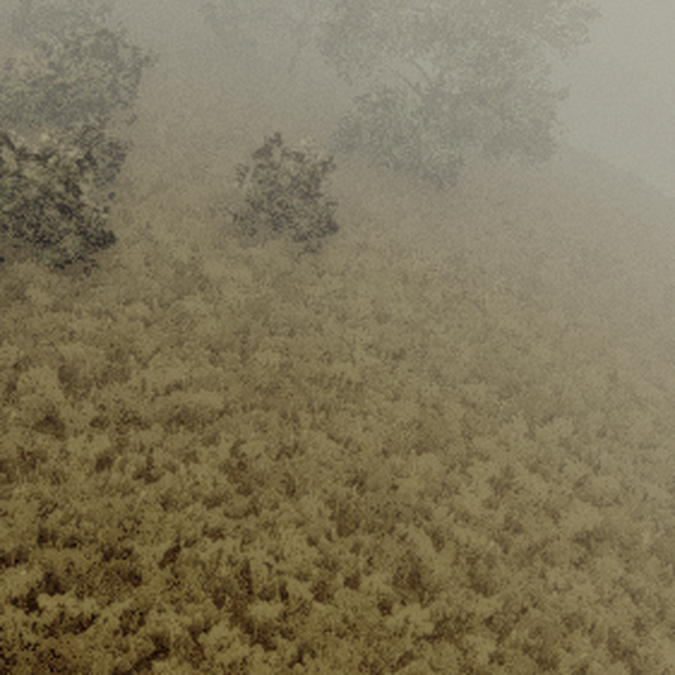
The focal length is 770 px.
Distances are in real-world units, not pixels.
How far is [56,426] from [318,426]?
167 inches

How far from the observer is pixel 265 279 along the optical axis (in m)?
18.3

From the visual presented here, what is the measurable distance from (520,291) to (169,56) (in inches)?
854

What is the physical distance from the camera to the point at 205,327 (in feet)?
50.0

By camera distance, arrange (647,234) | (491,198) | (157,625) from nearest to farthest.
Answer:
1. (157,625)
2. (491,198)
3. (647,234)

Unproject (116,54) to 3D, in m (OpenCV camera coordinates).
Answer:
(-6.54, -8.70, 23.96)

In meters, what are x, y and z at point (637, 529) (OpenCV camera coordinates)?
(5.54, 3.49, 13.76)

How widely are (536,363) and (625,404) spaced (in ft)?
7.66

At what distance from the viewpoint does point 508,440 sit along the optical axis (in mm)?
15130

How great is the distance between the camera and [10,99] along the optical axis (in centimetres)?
2141

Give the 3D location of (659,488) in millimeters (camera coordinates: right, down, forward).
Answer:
(6246, 2897, 14371)

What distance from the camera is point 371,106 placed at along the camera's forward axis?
28.7m

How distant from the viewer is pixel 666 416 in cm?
1752

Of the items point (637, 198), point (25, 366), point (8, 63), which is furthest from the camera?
point (637, 198)

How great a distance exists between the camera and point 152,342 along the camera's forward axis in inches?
573

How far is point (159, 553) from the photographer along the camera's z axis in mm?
10390

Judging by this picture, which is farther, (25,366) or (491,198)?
(491,198)

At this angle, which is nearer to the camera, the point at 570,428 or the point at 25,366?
the point at 25,366

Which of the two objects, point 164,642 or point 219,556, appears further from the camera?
point 219,556

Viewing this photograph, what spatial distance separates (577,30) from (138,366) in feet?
81.4

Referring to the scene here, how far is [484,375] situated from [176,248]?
24.6 ft
